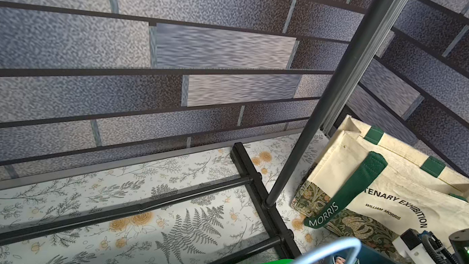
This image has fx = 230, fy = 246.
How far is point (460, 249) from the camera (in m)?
0.331
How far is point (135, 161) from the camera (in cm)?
54.9
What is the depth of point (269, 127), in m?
0.786
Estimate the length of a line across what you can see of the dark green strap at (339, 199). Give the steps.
Physical size: about 22.5 cm
Edge pixels: (313, 227), (381, 155)
Apparent size = sqrt((381 - 313)^2 + (227 - 155)^2) = 99 px
